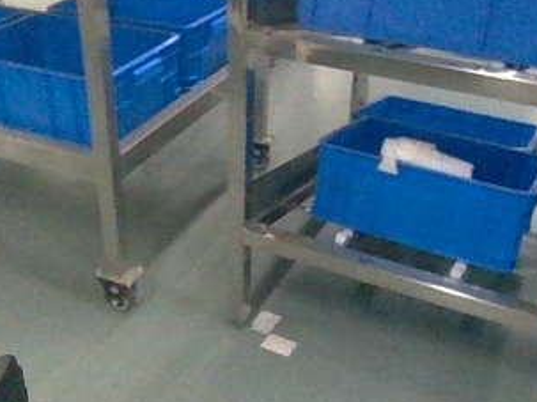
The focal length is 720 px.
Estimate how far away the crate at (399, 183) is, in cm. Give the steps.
True size ≈ 41.1 cm
Opposite edges: (319, 163), (531, 216)
Size in the image = √((531 − 319)² + (216 − 163)²) = 219 px
Distance from the camera = focal length × true size / size in the image = 720 × 41.1 / 219 = 135.1 cm
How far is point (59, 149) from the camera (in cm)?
148.7
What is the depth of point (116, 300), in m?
1.622
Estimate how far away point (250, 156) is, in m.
1.379
